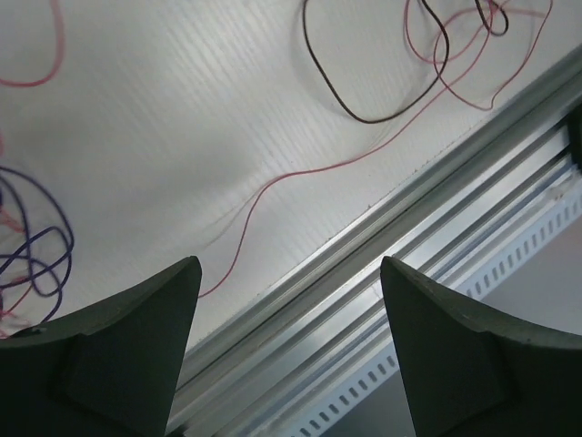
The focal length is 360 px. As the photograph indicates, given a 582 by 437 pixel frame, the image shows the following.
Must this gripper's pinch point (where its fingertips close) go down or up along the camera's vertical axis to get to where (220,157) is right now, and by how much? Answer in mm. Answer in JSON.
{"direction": "up", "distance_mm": 58}

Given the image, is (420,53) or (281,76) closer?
(281,76)

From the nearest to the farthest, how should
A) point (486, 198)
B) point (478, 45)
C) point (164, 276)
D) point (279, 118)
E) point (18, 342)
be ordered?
point (18, 342) < point (164, 276) < point (279, 118) < point (478, 45) < point (486, 198)

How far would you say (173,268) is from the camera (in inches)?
5.07

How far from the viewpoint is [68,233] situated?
19.4 cm

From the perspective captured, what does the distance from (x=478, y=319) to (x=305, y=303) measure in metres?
0.200

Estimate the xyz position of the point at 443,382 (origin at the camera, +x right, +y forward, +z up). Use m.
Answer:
(0.041, 0.087, -0.039)

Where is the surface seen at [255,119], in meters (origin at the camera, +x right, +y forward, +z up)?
(-0.015, 0.204, 0.063)

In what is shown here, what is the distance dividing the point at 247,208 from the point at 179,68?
87 millimetres

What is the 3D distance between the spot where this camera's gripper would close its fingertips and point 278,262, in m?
0.099

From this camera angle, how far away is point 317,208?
242mm

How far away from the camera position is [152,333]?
0.331 feet

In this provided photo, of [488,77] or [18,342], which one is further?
[488,77]

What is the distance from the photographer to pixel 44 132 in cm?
17.3

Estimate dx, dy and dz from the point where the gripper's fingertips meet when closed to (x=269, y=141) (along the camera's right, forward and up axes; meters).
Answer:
(-0.005, 0.063, 0.069)

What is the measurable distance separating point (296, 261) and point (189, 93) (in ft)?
0.430

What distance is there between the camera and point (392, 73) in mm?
221

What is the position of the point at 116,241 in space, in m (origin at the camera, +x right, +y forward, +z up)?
(-0.095, 0.205, -0.008)

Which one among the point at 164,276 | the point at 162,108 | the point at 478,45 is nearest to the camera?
the point at 164,276

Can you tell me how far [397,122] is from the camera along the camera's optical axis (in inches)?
9.29

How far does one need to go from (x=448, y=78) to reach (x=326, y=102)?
94mm

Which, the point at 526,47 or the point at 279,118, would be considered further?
the point at 526,47

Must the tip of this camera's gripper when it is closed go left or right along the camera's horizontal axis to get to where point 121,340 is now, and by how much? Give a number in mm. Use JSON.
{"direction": "left", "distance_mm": 36}

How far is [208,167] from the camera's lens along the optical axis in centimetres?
20.6

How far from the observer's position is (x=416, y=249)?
0.946 ft

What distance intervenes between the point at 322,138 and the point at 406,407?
1.037 feet

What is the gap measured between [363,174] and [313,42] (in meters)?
0.091
